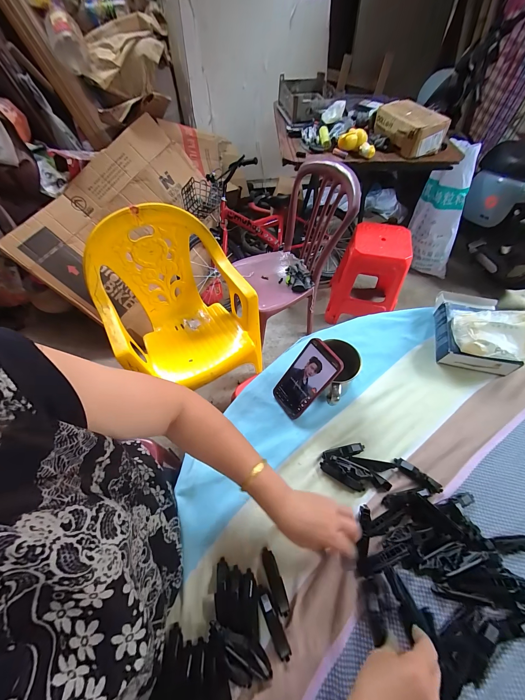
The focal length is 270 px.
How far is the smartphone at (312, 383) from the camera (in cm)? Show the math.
Opposite edges: (331, 350), (280, 406)
Physical span parallel to the image plane ≈ 14.4 cm
Span in pixels = √((331 − 280)² + (406 − 350)²) = 76 px
Depth = focal length × physical span / span in pixels = 270 × 14.4 / 76 = 51.2 cm
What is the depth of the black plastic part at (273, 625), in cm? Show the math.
Opposite edges: (261, 589), (287, 662)
Physical span parallel to the image plane ≈ 10.6 cm
Span in pixels = √((287 − 261)² + (662 − 589)²) = 77 px
Depth = focal length × physical span / span in pixels = 270 × 10.6 / 77 = 37.2 cm
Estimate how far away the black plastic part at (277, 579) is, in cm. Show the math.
Opposite edges: (264, 547), (285, 618)
Physical span parallel to the image plane ≈ 10.9 cm
Span in pixels = √((285 − 264)² + (618 − 547)²) = 74 px
Depth = focal length × physical span / span in pixels = 270 × 10.9 / 74 = 39.8 cm
